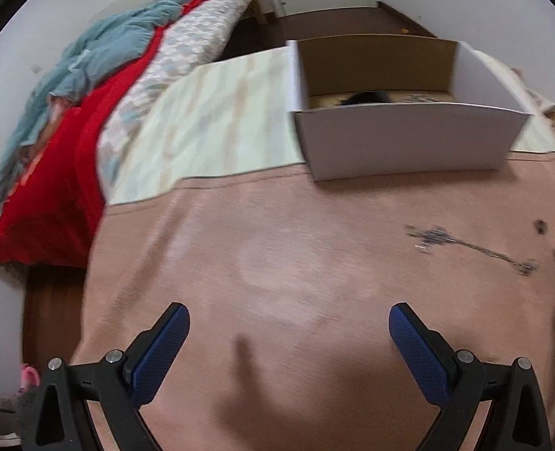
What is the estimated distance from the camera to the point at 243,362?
0.143 meters

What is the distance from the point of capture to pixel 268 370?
137 mm

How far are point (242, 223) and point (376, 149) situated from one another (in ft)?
0.374

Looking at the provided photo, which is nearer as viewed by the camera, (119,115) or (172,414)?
(172,414)

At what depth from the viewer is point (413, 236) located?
15.1 cm

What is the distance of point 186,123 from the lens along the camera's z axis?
0.890 feet

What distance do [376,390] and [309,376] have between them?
0.044 m

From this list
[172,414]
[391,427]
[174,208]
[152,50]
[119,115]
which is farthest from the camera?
[152,50]

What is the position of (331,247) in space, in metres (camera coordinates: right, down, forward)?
(0.037, 0.015, 0.164)

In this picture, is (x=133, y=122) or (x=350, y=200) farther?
(x=133, y=122)

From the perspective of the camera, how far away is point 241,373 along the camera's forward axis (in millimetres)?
140

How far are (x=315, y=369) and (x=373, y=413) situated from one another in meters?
0.050

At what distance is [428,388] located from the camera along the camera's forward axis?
2.36 inches

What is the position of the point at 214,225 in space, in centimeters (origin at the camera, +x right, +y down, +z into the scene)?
(-5.1, 0.0, 19.5)

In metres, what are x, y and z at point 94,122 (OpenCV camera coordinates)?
(-0.292, -0.165, 0.282)

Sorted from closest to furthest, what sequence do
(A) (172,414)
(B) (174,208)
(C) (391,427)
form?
(C) (391,427) → (A) (172,414) → (B) (174,208)

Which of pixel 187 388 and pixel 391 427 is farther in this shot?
pixel 187 388

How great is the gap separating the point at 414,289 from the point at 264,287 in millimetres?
101

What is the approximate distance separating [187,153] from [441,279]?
26.0cm

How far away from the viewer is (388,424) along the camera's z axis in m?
0.102

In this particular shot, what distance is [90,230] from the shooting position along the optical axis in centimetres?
36.2

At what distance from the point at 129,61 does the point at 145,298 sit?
57.7 centimetres

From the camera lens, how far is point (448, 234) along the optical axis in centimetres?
14.4
